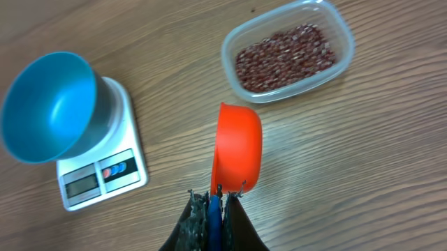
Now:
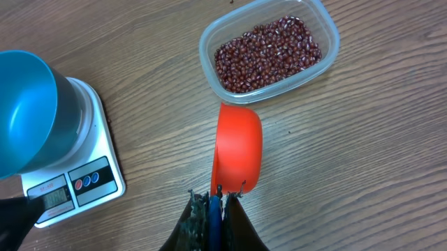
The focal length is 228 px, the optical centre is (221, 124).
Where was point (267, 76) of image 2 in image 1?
[284, 78]
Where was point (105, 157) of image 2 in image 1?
[131, 149]
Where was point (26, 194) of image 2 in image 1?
[60, 180]
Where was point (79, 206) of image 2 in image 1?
[106, 192]
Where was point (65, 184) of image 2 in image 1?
[94, 172]
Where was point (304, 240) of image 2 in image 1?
[315, 237]
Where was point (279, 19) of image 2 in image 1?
[296, 27]
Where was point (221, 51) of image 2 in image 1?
[241, 55]
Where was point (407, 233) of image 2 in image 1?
[421, 236]
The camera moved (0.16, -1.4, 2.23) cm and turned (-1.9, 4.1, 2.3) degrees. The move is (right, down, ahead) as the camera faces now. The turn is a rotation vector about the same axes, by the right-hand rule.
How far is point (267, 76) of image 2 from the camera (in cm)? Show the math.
Same point in image 1: (284, 78)
Lens distortion: small
With the camera's turn undone = (284, 78) rotated by (1.9, -4.1, -2.3) degrees = (265, 69)
Parallax in y = 69 - 76 = -7 px, too small to triangulate
Estimated depth: about 28.9 cm
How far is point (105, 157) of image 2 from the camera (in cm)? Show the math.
Same point in image 1: (131, 149)
Lens distortion: small
With the camera's turn undone = (131, 149) rotated by (1.9, -4.1, -2.3) degrees = (113, 146)
Parallax in y = 146 - 157 = -11 px
Pixels from centre = 146 - 124 = 22 px
Depth = (focal length * move down - pixels from centre * move ahead) / parallax = (228 * (-1.4) - 22 * 2.23) / (-11) = (-319.2 - 49.06) / (-11) = -368.26 / (-11) = 33.5 cm
